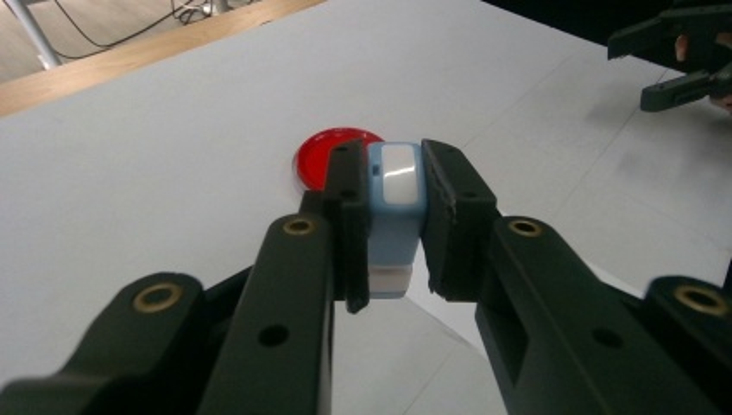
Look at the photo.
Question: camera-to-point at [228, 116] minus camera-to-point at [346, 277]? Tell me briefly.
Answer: Just about 24.0 centimeters.

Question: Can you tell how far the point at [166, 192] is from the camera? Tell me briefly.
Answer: Depth: 26.9 centimeters.

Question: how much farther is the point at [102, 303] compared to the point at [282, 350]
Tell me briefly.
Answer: I'd say 16.3 centimeters.

